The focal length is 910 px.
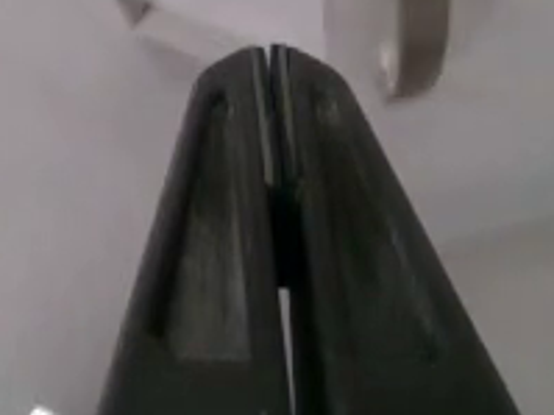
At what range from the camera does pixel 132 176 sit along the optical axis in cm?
106.7

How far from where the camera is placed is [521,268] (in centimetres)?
100.9

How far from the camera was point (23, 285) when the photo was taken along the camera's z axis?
3.492ft

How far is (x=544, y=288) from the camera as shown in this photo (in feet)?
3.296
